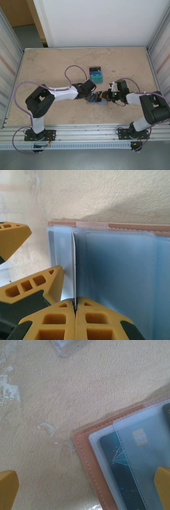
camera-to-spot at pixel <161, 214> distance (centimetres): 7.1
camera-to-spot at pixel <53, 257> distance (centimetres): 17.1
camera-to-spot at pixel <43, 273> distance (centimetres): 12.8
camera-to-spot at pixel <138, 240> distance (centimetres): 7.8
